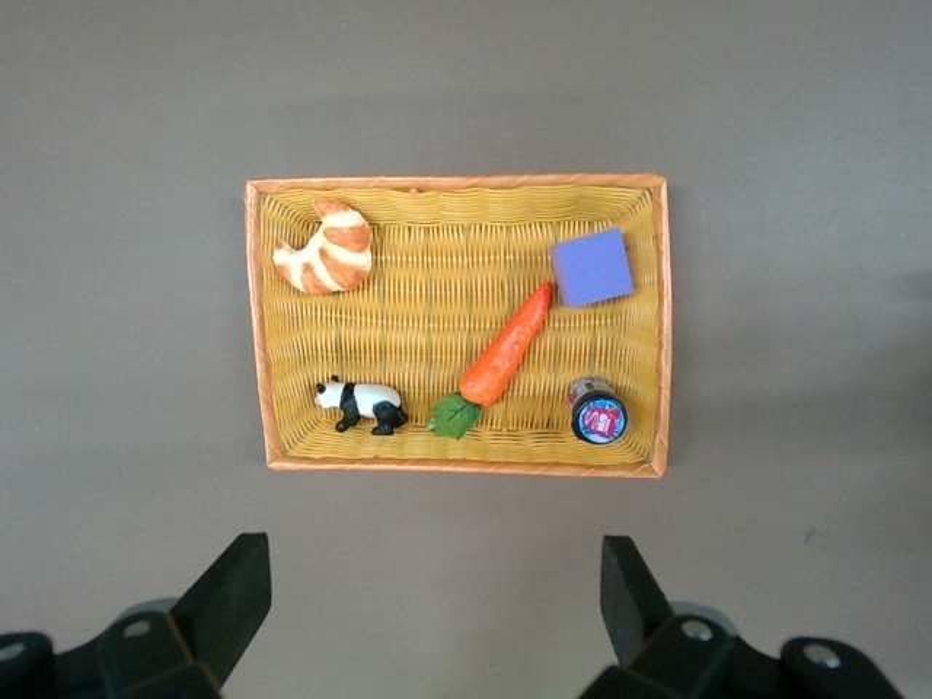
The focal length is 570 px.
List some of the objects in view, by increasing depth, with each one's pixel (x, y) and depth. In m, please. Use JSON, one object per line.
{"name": "blue block", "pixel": [593, 268], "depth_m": 0.516}
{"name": "croissant", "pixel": [338, 257], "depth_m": 0.548}
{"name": "orange carrot", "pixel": [488, 376], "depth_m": 0.561}
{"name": "panda figurine", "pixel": [357, 401], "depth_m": 0.583}
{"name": "yellow wicker basket", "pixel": [456, 255], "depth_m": 0.587}

